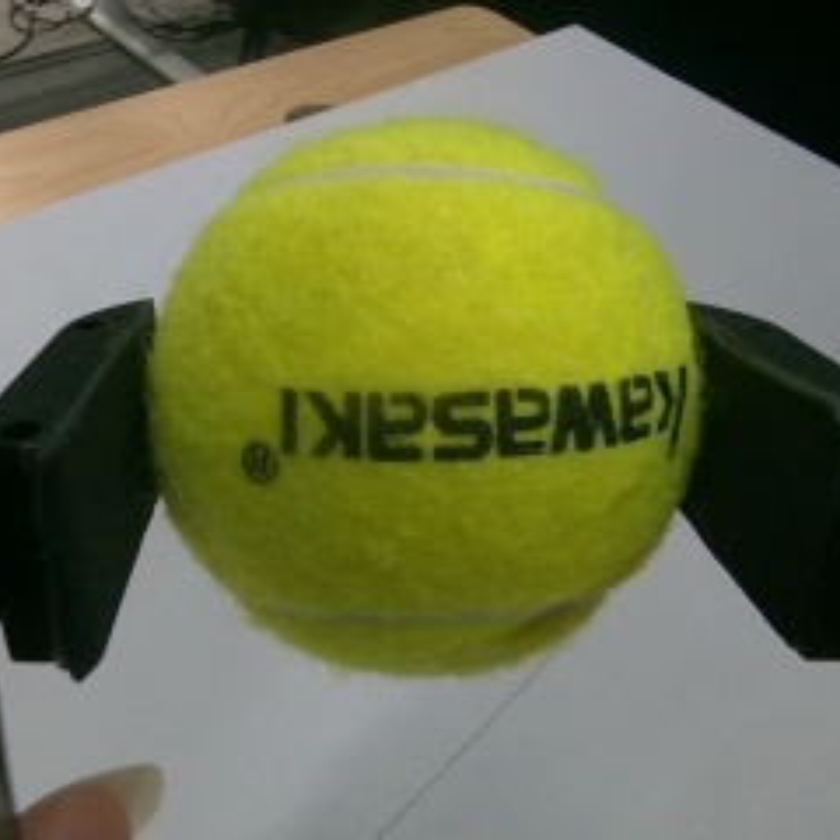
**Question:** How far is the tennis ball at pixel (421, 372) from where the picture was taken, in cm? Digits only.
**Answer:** 6.2

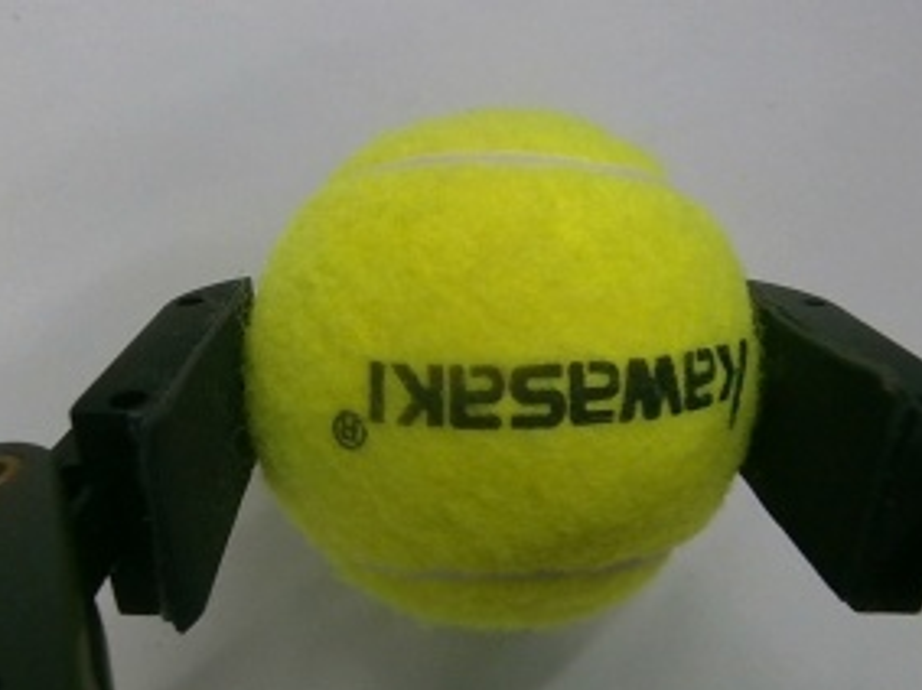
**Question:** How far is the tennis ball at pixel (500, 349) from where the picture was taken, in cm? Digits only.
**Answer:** 6.1

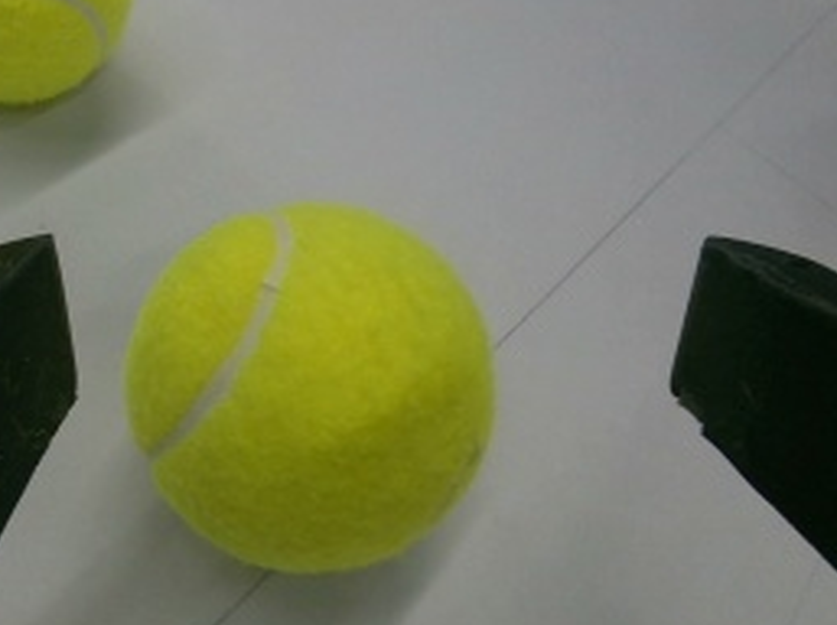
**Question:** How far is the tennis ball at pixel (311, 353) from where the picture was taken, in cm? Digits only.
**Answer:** 10.1

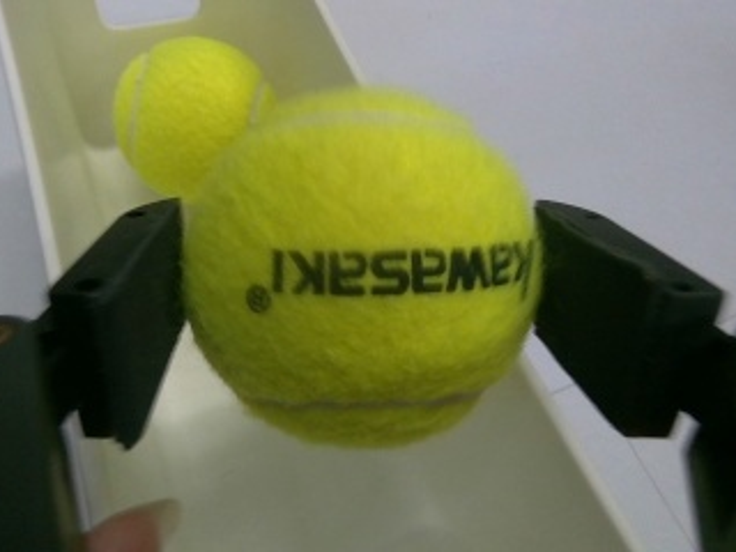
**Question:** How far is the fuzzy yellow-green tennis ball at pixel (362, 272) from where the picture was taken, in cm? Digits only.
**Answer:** 6.3

